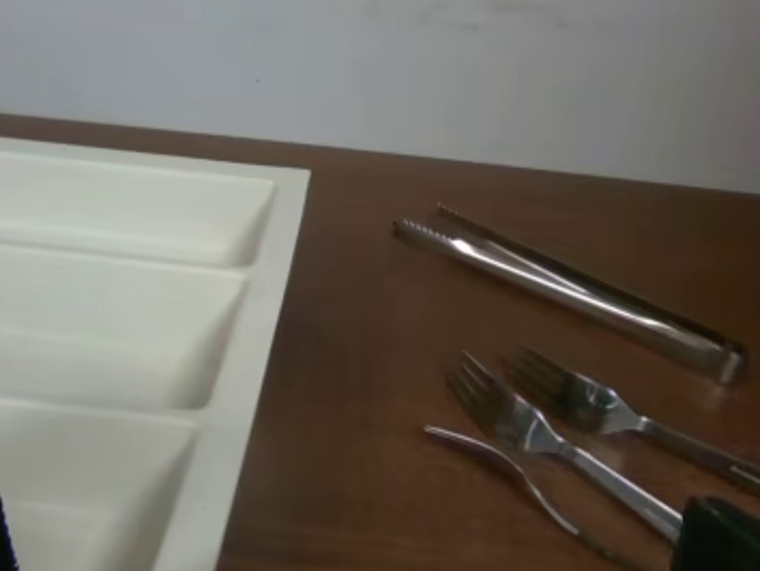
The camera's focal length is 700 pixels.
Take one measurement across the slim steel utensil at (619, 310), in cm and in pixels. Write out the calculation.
Physical size ≈ 19.2 cm
Edge pixels: (449, 234), (743, 366)
Size in the image = √((743 - 449)² + (366 - 234)²) = 322 px
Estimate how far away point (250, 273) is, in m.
0.341
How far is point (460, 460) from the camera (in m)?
0.318
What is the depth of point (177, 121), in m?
0.611
